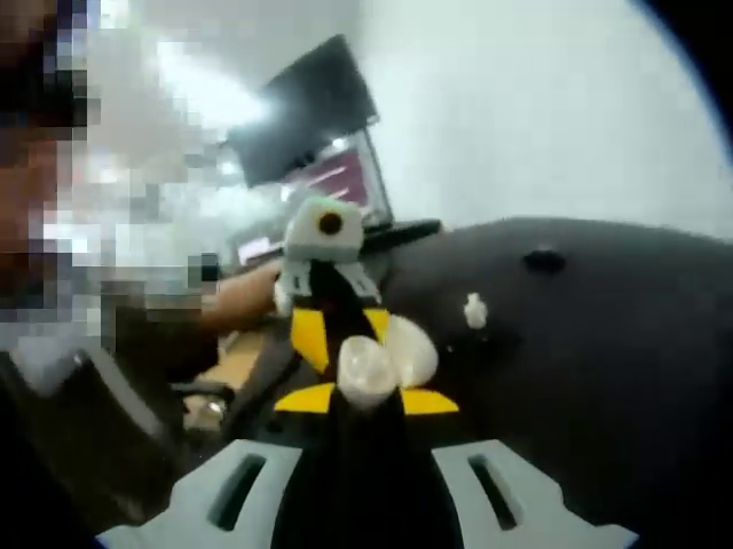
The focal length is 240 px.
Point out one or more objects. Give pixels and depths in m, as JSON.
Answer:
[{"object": "open white charging case", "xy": [384, 357], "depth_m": 0.106}]

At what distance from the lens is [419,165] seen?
4.274ft

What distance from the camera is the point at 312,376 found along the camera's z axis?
6.61 inches

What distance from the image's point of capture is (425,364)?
98 millimetres

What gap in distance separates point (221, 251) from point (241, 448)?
2.901 m

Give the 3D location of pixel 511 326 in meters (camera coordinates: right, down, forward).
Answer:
(0.107, 0.037, 0.155)

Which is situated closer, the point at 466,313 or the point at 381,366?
the point at 381,366

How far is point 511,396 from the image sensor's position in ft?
0.313

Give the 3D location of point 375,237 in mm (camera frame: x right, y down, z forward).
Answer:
(41, -216, 1328)

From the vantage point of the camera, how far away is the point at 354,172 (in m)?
0.718

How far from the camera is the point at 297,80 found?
1.957 feet

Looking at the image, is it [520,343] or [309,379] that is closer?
[520,343]

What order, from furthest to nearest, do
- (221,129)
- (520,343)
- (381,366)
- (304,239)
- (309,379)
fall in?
(221,129) → (304,239) → (309,379) → (520,343) → (381,366)

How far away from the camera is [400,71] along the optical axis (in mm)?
947

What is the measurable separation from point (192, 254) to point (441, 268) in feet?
9.317

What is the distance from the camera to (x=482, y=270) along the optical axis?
0.298m

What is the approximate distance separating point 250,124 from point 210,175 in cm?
211.2

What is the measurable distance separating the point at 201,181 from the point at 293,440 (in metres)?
3.159
